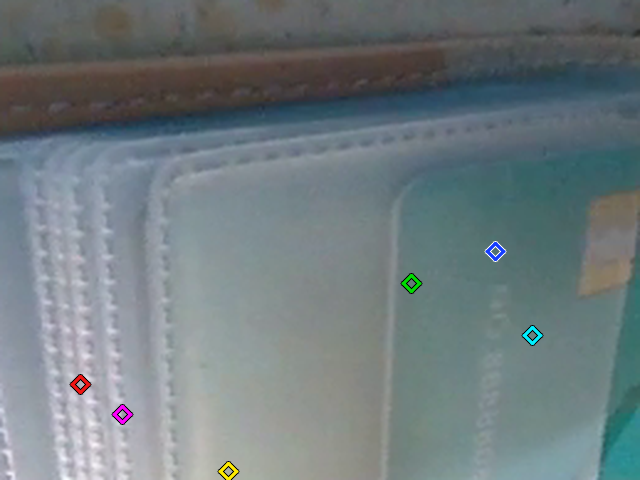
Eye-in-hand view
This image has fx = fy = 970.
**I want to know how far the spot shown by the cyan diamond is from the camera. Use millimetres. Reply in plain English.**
95 millimeters or so.

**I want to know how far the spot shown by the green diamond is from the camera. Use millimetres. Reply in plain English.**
88 millimeters or so.

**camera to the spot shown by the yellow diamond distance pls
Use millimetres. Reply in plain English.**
Around 89 millimeters.

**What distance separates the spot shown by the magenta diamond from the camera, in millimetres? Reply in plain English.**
Around 85 millimeters.

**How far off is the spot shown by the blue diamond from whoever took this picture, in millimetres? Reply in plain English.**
I'd estimate 90 millimeters.

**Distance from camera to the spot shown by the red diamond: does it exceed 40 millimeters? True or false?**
True

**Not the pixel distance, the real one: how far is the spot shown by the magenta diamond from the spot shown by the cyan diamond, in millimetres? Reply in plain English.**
About 40 millimeters apart.

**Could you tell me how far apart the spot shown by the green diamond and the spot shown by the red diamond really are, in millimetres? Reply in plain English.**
30 millimeters

